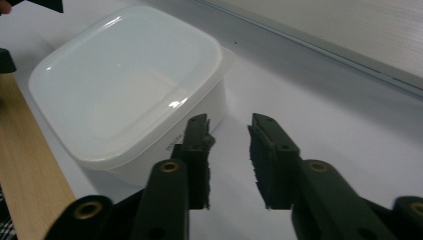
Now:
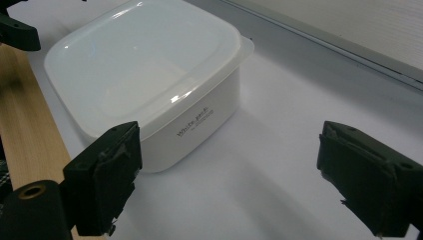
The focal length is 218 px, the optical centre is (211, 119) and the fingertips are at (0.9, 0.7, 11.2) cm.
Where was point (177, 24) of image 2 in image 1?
[160, 38]
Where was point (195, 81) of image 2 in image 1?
[186, 91]
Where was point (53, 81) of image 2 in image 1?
[39, 103]
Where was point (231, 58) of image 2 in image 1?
[214, 72]
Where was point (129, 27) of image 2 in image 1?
[112, 43]
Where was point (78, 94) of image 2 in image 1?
[65, 117]
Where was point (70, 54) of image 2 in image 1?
[53, 75]
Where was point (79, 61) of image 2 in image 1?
[63, 82]
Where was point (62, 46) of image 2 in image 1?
[45, 67]
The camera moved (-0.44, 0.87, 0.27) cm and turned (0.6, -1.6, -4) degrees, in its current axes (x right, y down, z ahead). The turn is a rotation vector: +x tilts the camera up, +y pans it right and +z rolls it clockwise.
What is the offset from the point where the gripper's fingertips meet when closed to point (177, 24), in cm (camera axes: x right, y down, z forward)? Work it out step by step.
In image 1: (160, 38)
Lens distortion: small
With the camera's turn undone = (160, 38) rotated by (-0.6, 1.6, 4) degrees = (172, 38)
Shift in y = 38 - 24 = 14 px
Pixels from centre = 38 - 119 = -81 px
Depth = (focal length * move down - pixels from centre * move ahead) / shift = (218 * 0.87 - (-81) * 0.27) / 14 = (189.66 - (-21.87)) / 14 = 211.53 / 14 = 15.1 cm
Right of the camera = (x - centre x) * depth / focal length = (177 - 211) * 15.1 / 218 = -2.4 cm
Down from the camera = (y - centre y) * depth / focal length = (24 - 119) * 15.1 / 218 = -6.6 cm
Offset = (right, down, depth) - fingertips = (-2.4, -6.6, 15.1) - (0.9, 0.7, 11.2) = (-3.3, -7.3, 3.9) cm
Between the fingers? no
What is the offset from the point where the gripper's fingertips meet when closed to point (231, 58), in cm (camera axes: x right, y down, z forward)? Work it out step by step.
In image 1: (214, 72)
Lens distortion: small
With the camera's turn undone = (214, 72) rotated by (-0.6, 1.6, 4) degrees = (223, 75)
Shift in y = 75 - 58 = 17 px
Pixels from centre = 75 - 119 = -44 px
Depth = (focal length * move down - pixels from centre * move ahead) / shift = (218 * 0.87 - (-44) * 0.27) / 17 = (189.66 - (-11.88)) / 17 = 201.54 / 17 = 11.9 cm
Right of the camera = (x - centre x) * depth / focal length = (231 - 211) * 11.9 / 218 = 1.1 cm
Down from the camera = (y - centre y) * depth / focal length = (58 - 119) * 11.9 / 218 = -3.3 cm
Offset = (right, down, depth) - fingertips = (1.1, -3.3, 11.9) - (0.9, 0.7, 11.2) = (0.2, -4.0, 0.7) cm
Between the fingers? no
